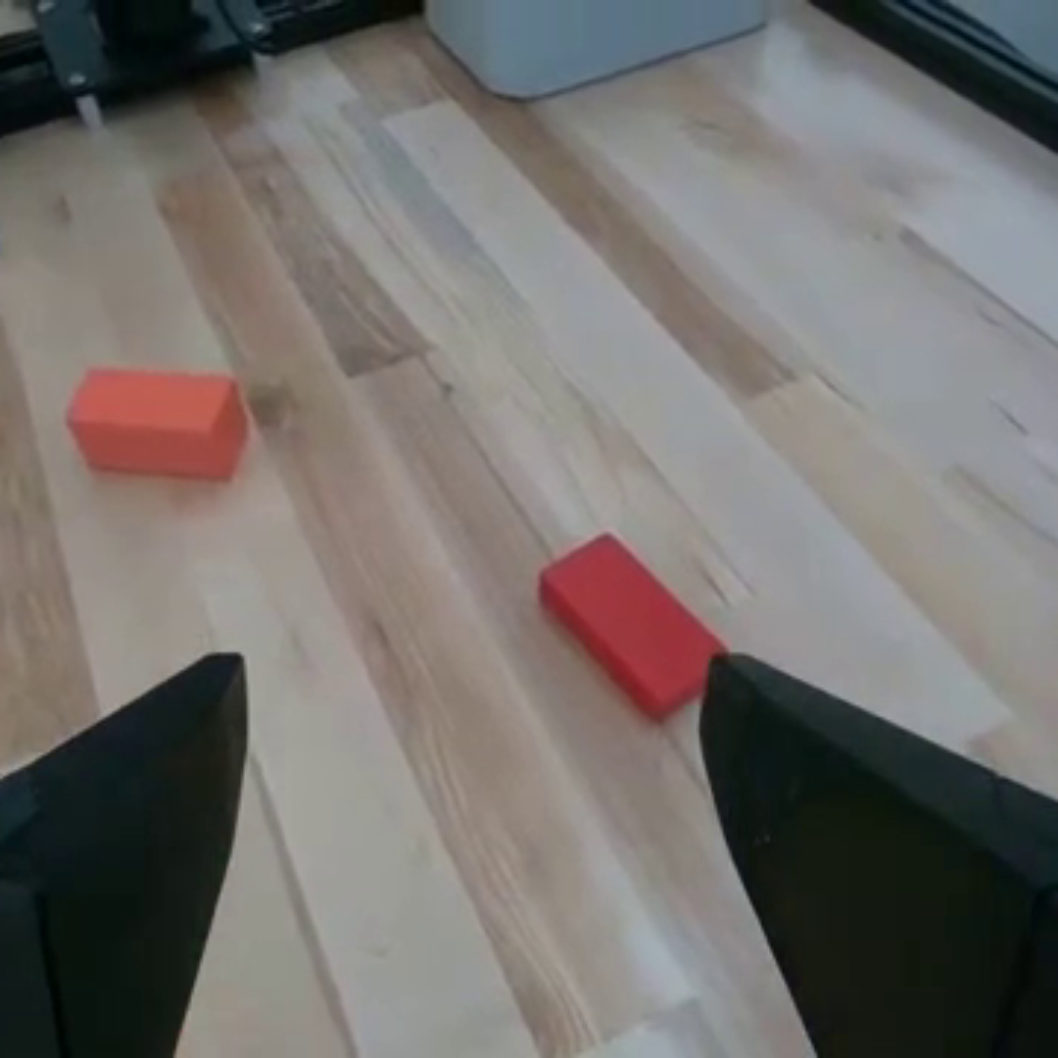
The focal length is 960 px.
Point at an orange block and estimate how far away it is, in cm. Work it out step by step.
Pixel: (160, 418)
Opposite edges: (68, 415), (244, 430)
Size in pixels = sqrt((244 - 68)^2 + (430 - 415)^2) = 177 px
Real size ≈ 6.8 cm
Distance = focal length * real size / size in pixels = 960 * 6.8 / 177 = 36.9 cm
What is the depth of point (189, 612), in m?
0.344
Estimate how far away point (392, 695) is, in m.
0.315
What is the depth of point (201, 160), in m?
0.523
